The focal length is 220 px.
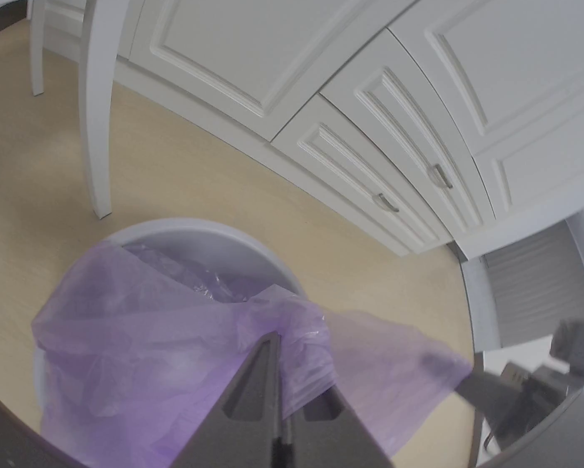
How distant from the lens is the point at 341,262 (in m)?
0.66

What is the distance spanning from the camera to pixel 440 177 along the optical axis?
52.0 centimetres

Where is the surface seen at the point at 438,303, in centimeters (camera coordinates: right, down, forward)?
(89.3, 42.5, 114.9)

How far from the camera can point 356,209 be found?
71.3 centimetres

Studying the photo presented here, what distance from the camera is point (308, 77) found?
36.9cm

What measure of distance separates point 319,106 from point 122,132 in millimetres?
435

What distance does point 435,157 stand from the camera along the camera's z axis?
472 mm

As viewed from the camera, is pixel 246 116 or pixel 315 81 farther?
pixel 246 116

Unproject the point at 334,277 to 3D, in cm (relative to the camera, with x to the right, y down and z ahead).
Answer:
(12.5, 12.5, 62.2)

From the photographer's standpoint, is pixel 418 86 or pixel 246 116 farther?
pixel 246 116

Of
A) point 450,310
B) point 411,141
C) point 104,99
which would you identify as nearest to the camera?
point 104,99

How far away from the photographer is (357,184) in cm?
61.1

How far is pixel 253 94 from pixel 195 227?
384 millimetres

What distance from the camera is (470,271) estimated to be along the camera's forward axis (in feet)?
7.69

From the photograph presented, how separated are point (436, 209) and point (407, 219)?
0.346 ft

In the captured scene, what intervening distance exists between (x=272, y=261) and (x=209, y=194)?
0.32 m

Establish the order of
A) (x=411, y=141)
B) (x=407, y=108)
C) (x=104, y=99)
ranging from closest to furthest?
(x=104, y=99) → (x=407, y=108) → (x=411, y=141)

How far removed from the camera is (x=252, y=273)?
213mm

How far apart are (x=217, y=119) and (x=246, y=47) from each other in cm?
19.5

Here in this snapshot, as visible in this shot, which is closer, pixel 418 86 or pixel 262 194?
pixel 418 86

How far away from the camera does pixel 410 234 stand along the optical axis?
0.79 metres

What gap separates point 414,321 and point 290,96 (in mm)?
981

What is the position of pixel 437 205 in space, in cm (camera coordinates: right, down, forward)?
(46.9, -8.8, 62.0)
